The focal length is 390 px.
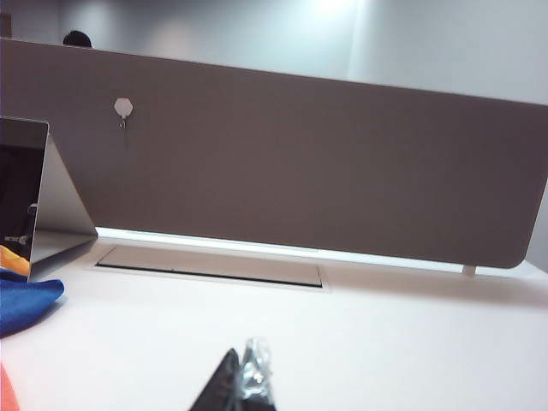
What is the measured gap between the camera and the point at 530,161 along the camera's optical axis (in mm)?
720

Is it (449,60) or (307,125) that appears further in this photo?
(449,60)

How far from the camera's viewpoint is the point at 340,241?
758 mm

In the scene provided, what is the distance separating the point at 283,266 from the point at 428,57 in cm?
206.1

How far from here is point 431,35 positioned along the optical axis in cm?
232.3

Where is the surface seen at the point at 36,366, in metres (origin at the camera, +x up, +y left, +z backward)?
(-0.162, 0.241, -0.388)

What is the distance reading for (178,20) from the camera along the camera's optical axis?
13.318 ft

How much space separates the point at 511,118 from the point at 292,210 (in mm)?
425

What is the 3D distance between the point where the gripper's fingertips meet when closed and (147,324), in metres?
0.431

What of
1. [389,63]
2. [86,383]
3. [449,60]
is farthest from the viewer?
[389,63]

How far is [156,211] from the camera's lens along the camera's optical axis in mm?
736

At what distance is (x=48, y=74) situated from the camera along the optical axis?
668 millimetres

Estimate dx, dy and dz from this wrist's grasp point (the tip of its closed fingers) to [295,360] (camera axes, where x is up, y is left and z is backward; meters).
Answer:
(-0.142, -0.028, -0.350)

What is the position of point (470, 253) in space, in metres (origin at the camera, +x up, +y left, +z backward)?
(-0.096, -0.375, -0.767)

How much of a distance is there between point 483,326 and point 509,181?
0.978 feet

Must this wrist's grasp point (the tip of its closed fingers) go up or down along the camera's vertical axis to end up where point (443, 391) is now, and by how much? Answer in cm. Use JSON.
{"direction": "down", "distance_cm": 16.5}

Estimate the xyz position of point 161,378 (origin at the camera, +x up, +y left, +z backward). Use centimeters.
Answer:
(-17.5, 11.8, -39.3)

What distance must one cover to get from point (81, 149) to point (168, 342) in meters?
0.425

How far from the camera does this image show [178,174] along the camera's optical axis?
718 mm

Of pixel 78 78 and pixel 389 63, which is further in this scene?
pixel 389 63

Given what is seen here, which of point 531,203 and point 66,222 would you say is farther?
point 531,203

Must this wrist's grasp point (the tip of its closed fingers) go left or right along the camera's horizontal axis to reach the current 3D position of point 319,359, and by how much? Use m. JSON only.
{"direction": "right", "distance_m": 0.056}

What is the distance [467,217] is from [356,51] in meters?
3.517

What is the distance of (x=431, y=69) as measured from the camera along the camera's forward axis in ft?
7.362

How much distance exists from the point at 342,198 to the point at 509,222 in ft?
1.075

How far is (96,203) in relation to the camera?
2.397ft

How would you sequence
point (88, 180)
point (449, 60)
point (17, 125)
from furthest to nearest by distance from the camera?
point (449, 60)
point (88, 180)
point (17, 125)
